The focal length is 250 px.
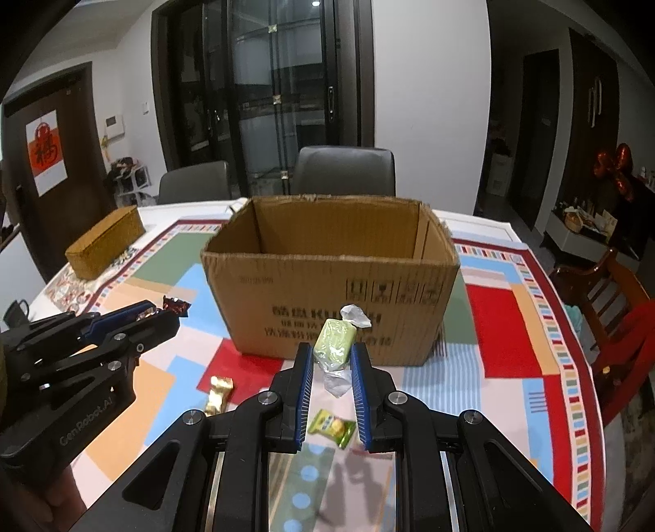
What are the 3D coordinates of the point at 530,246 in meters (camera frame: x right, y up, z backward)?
(1.900, 0.339, -1.839)

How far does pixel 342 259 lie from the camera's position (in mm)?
193

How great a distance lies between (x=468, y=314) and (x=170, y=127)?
2.171 meters

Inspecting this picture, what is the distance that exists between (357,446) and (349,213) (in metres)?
0.274

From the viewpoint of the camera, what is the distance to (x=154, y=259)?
0.502 m

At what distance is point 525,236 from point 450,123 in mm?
1738

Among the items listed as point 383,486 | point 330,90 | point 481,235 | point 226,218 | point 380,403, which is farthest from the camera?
point 330,90

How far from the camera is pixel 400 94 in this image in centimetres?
95.5

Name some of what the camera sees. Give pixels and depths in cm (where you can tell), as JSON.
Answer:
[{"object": "red-foil candy", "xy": [177, 305], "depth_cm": 14.6}, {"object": "green wrapped candy", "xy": [334, 340], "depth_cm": 12.2}, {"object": "tablecloth", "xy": [512, 327], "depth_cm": 31.1}, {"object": "open brown cardboard box", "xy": [328, 278], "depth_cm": 20.6}, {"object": "woven box", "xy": [105, 242]}]

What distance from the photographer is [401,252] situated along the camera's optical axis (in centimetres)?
34.4

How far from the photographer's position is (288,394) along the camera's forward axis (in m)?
0.083

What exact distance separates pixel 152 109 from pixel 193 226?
5.365 feet

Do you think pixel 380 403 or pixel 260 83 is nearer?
pixel 380 403

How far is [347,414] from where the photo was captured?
9.58 inches

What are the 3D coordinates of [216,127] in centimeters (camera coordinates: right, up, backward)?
(-81.0, 109.1, -141.1)

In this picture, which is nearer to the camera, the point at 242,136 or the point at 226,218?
the point at 226,218

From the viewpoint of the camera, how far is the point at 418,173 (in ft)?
3.961

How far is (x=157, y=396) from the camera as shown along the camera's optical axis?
9.75 inches
